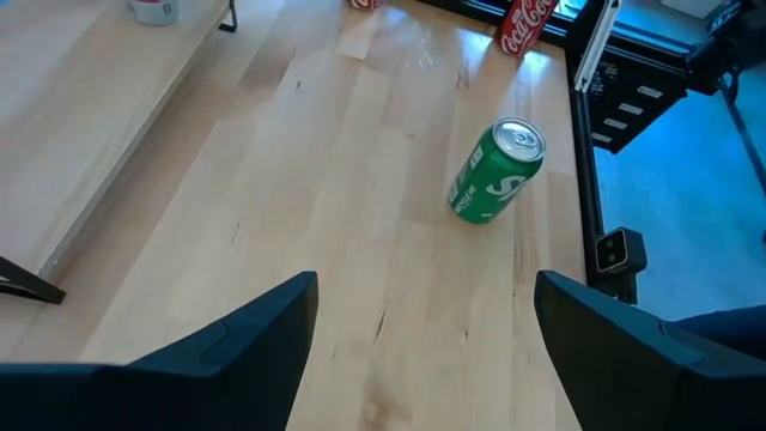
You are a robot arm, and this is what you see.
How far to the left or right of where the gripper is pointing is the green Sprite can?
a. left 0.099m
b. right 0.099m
b

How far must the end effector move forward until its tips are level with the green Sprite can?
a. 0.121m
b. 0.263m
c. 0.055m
b

